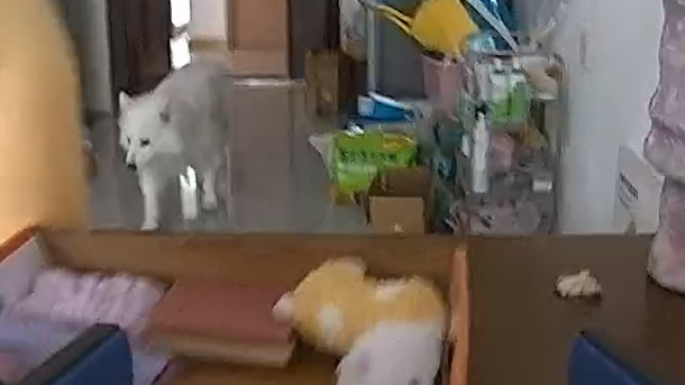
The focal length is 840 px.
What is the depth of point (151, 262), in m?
0.608
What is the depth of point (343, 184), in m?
2.934
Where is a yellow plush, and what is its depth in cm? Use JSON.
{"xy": [335, 306], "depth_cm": 53.3}
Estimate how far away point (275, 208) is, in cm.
311.1
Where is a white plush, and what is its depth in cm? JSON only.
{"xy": [384, 373], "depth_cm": 47.2}
